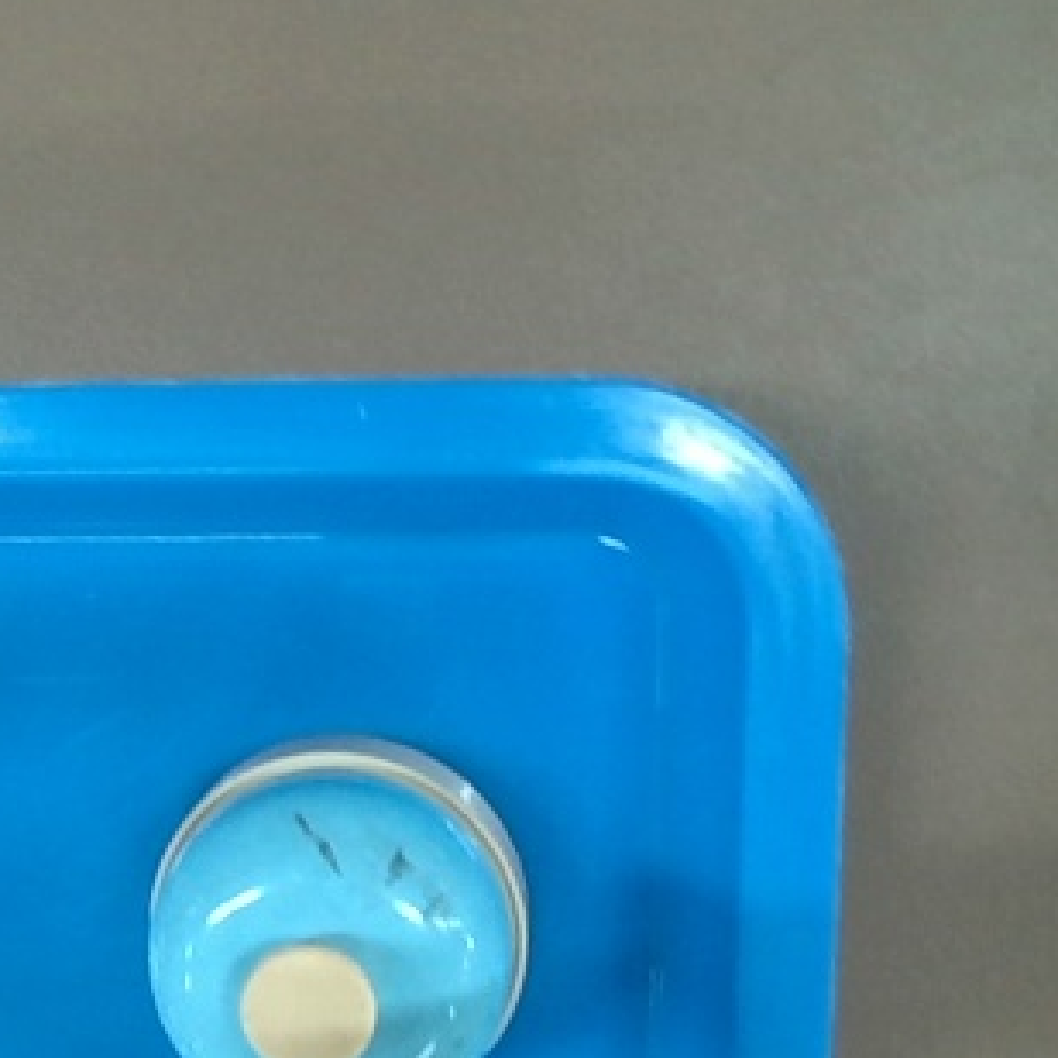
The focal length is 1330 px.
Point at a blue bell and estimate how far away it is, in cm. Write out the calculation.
Location: (338, 932)
Edge pixels: (149, 937), (527, 937)
Apparent size = 527 - 149 = 378 px
Actual size ~ 5.9 cm
Distance = focal length * actual size / apparent size = 1330 * 5.9 / 378 = 20.8 cm
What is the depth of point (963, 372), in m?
0.21
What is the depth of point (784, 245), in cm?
21.4
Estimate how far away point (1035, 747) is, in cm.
22.2
